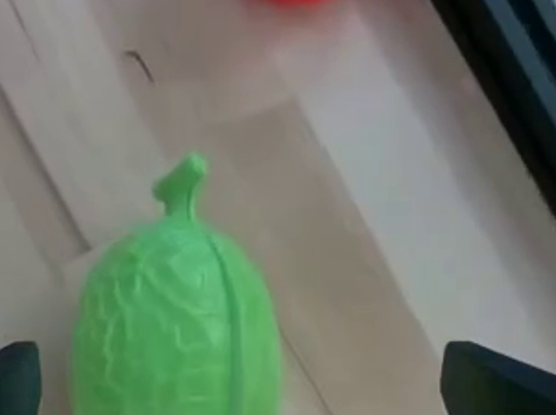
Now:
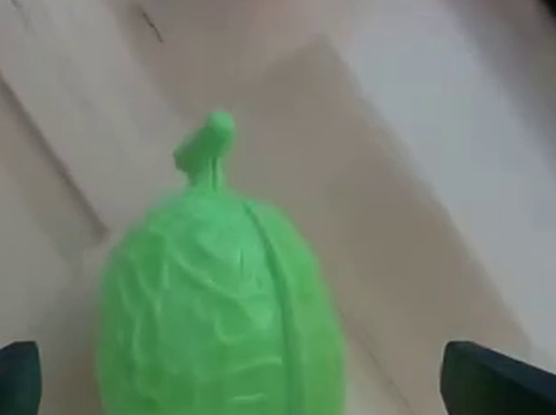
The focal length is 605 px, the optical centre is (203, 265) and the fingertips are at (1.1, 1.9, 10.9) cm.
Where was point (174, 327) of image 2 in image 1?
[140, 333]
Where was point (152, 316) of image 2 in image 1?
[123, 322]
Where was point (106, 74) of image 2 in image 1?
[100, 105]
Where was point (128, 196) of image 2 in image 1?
[109, 215]
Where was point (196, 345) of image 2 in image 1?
[157, 350]
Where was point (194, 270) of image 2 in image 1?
[162, 287]
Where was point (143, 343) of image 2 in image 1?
[112, 345]
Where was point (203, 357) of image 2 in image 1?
[162, 360]
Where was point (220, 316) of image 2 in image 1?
[180, 327]
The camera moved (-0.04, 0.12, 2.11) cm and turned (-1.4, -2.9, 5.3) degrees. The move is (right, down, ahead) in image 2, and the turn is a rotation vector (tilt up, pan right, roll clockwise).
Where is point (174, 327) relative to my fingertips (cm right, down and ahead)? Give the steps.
In image 1: (140, 333)
Lens distortion: small
With the camera's turn undone = (140, 333) rotated by (1.4, 2.9, -5.3) degrees = (177, 322)
Shift in y = 322 - 327 = -5 px, too small to triangulate
Depth by eye ≈ 10.7 cm
Right of the camera = (x - centre x) × depth / focal length = (174 - 203) × 10.7 / 605 = -0.5 cm
Down from the camera = (y - centre y) × depth / focal length = (327 - 265) × 10.7 / 605 = 1.1 cm
From the fingertips = (right, down, depth) - fingertips = (-0.5, 1.1, 10.7) - (1.1, 1.9, 10.9) = (-1.6, -0.8, -0.2) cm
Is that point where the fingertips would close? yes
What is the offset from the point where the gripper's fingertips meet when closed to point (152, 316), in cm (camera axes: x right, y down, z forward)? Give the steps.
In image 1: (123, 322)
Lens distortion: small
With the camera's turn undone = (123, 322) rotated by (1.4, 2.9, -5.3) degrees = (159, 313)
Shift in x = 159 - 152 = 7 px, too small to triangulate
Depth by eye ≈ 10.8 cm
Right of the camera = (x - centre x) × depth / focal length = (152 - 203) × 10.8 / 605 = -0.9 cm
Down from the camera = (y - centre y) × depth / focal length = (316 - 265) × 10.8 / 605 = 0.9 cm
From the fingertips = (right, down, depth) - fingertips = (-0.9, 0.9, 10.8) - (1.1, 1.9, 10.9) = (-2.0, -1.0, -0.1) cm
Is that point where the fingertips would close? yes
